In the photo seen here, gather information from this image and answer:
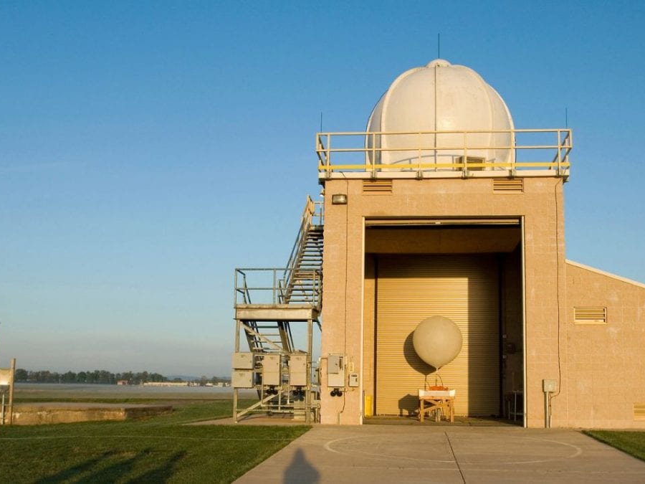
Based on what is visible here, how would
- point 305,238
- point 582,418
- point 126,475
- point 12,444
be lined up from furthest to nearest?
point 305,238 → point 582,418 → point 12,444 → point 126,475

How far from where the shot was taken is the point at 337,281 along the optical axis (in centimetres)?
2261

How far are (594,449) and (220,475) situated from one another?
8198 mm

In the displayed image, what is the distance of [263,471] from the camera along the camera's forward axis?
41.6 feet

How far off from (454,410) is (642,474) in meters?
14.7

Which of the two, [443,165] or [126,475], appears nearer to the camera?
[126,475]

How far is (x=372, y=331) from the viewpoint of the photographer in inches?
1095

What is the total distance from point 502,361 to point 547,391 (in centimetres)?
556

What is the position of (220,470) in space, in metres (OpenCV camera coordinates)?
(-1.70, 3.78, 12.88)

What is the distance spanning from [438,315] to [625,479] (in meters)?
14.6

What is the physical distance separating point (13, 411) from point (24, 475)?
1852 cm

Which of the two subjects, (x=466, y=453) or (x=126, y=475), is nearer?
(x=126, y=475)

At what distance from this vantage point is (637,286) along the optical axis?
71.9 ft

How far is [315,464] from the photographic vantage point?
13649 mm

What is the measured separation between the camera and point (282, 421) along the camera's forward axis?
23469 millimetres

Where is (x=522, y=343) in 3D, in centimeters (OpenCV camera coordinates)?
(575, 290, 2225)

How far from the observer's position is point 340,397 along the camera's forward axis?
72.2 ft

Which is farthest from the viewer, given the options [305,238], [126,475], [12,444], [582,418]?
[305,238]

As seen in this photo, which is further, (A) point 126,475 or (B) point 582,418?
(B) point 582,418

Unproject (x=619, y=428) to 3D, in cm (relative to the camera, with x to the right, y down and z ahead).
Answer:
(814, 510, 2125)

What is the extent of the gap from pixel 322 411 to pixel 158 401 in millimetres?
31331

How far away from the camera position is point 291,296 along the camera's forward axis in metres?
26.7

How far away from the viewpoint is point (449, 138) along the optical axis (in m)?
24.8
